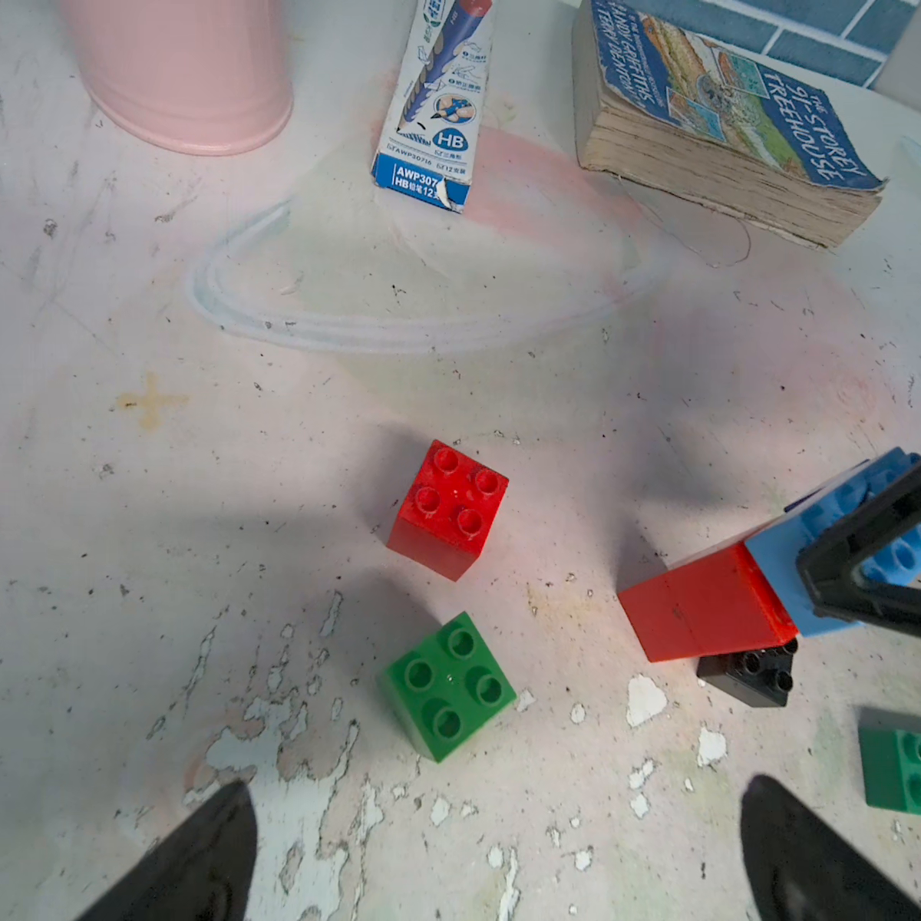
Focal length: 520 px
From the camera's view, which side of the red square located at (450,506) faces away from the blue brick located at (793,532), left or right, so a sideways reach there won't hit the blue brick located at (793,532)?
left

In this frame rotated by 180 degrees, is the red square to the right or left of the blue brick located at (793,532)?
right

If your eyes travel up the frame, which of the blue brick located at (793,532) or the green square brick located at (445,682) is the final one they meet?
the blue brick

